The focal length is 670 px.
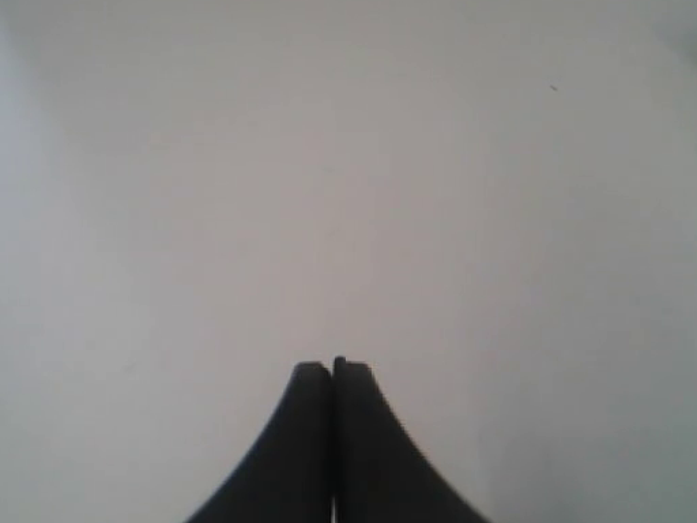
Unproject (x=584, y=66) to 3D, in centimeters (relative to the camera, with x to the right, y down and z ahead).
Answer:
(14.1, -11.7, 40.5)

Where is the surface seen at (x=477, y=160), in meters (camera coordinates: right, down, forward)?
(0.068, -0.054, 0.358)

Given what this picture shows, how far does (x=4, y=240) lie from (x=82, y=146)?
84 mm

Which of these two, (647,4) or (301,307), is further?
(647,4)

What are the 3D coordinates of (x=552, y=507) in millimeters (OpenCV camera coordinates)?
(67, 80, 229)

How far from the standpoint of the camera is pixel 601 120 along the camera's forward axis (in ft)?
1.211

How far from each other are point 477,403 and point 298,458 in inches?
7.25

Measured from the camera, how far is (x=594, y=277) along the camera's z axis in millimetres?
295

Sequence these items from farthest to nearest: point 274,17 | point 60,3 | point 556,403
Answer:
point 60,3 → point 274,17 → point 556,403

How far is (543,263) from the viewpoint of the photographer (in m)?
0.304

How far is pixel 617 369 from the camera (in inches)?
10.32

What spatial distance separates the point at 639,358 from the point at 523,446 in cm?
6.0

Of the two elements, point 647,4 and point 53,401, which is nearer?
point 53,401

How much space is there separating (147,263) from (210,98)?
0.148 meters

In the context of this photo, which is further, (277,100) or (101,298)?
(277,100)

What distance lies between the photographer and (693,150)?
0.343 meters

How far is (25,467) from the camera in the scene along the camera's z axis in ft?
0.858

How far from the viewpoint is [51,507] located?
0.249 meters

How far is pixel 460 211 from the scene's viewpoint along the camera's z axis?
0.333m

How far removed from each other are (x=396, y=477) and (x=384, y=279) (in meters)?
0.228

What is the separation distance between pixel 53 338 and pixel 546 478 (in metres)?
0.219

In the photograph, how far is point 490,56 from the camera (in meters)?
0.425

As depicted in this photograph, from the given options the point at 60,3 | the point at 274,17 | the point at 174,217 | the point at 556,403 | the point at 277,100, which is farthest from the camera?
the point at 60,3
